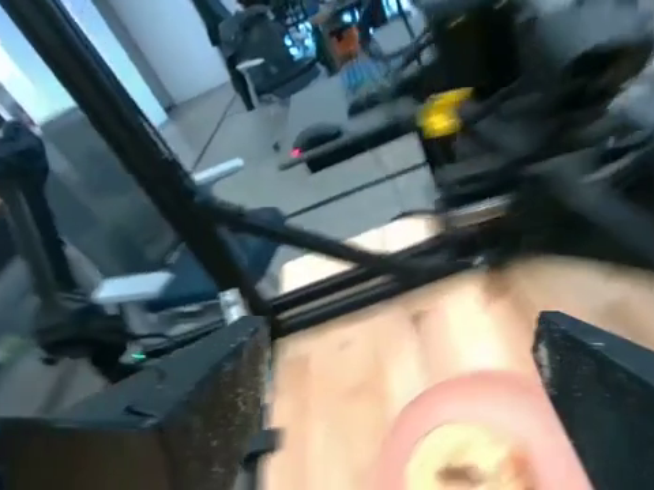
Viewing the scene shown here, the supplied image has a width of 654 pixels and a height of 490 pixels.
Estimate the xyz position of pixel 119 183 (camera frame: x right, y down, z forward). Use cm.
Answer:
(-87.0, -26.1, 194.0)

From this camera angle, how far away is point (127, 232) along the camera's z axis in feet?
5.930

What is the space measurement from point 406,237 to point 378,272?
3.80 inches

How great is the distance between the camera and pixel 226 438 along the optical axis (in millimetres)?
80

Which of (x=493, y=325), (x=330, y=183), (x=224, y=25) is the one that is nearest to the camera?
(x=493, y=325)

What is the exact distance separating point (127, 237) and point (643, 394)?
191.3cm

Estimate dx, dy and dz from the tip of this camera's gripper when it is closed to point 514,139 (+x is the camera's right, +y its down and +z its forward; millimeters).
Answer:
(93, -83, 150)

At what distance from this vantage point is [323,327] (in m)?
0.629

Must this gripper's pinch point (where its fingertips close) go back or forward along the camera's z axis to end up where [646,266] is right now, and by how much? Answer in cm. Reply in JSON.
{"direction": "forward", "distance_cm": 8.4}

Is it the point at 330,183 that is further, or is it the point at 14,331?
the point at 330,183

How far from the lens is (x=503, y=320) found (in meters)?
0.499

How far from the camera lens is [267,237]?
0.557 m

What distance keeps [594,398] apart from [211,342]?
0.242 ft

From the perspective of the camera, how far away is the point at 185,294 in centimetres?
148.8

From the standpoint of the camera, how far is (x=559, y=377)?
0.299 ft

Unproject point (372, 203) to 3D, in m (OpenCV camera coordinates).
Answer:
(0.264, -0.235, 2.499)

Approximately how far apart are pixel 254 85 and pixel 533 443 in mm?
3875

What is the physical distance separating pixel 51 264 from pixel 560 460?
644 millimetres

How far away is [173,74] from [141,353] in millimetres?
5310

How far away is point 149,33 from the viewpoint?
5.046 m

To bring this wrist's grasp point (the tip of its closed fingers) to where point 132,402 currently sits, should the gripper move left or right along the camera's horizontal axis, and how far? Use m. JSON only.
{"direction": "left", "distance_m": 0.047}

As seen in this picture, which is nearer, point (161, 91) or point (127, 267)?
point (127, 267)

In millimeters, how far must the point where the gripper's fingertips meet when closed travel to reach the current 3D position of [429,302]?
484

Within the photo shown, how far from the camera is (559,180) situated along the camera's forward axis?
0.705 ft

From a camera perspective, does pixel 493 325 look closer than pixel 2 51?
Yes

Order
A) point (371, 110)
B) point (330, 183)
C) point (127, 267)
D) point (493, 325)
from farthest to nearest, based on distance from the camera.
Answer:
1. point (330, 183)
2. point (127, 267)
3. point (371, 110)
4. point (493, 325)

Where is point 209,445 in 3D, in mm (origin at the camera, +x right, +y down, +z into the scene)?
(-19, 33, 73)
